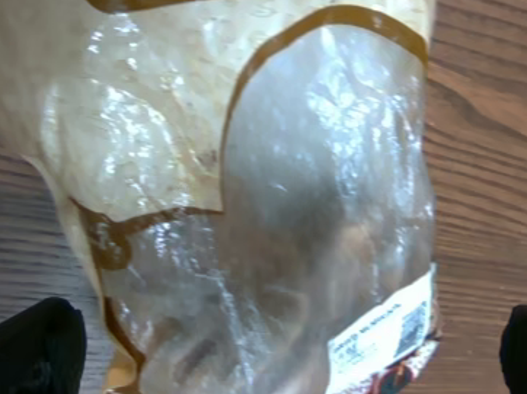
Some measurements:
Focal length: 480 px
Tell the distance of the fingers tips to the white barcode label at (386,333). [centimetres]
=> approx 7.3 cm
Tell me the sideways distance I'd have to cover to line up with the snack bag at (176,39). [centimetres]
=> About 2.4 cm to the left.
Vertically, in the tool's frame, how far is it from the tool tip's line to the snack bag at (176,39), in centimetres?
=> Moving 5.0 cm up aligns it.
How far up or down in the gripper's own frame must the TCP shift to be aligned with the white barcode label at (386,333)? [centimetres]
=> The gripper should go 4.8 cm down.
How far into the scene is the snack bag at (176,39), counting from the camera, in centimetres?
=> Roughly 10.6 cm from the viewpoint.
